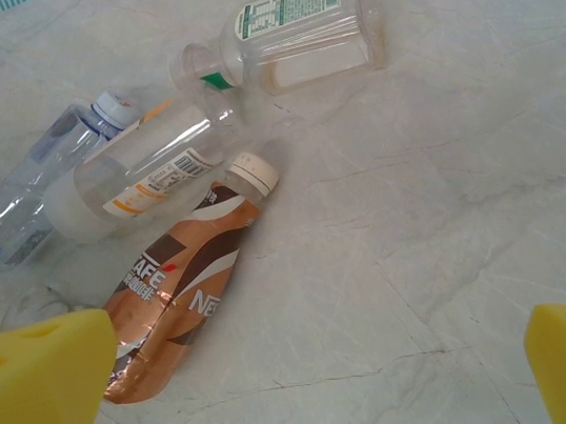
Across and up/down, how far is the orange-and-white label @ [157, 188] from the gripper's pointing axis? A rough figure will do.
11 cm to the left / 7 cm down
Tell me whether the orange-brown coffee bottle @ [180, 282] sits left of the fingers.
Yes
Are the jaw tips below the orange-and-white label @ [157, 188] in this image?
Yes
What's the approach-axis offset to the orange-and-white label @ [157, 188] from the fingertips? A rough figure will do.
19 cm
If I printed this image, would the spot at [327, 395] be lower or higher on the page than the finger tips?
Lower
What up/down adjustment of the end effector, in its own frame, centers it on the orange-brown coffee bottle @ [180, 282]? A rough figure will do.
9 cm down
